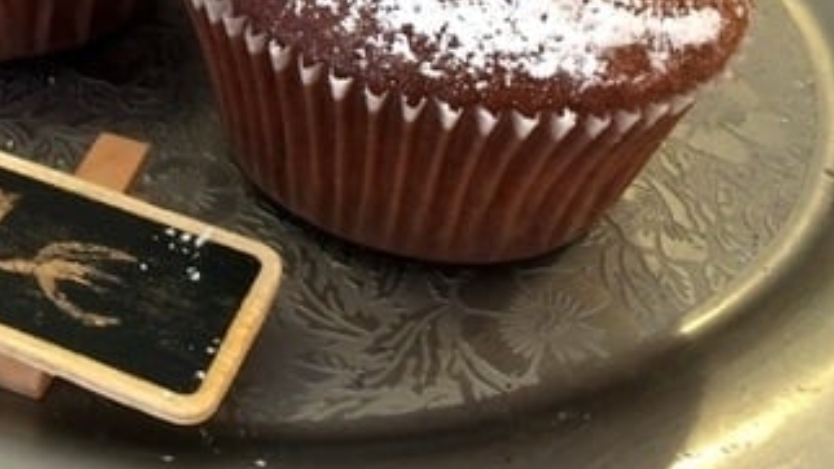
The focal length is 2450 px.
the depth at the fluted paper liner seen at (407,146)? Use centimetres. Around 33.2 cm
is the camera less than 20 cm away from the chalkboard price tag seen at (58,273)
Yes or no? No
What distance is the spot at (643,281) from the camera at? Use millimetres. Around 338 mm
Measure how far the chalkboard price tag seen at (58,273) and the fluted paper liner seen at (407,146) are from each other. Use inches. Around 2.0 in
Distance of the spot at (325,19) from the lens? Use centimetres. Around 33.1 cm
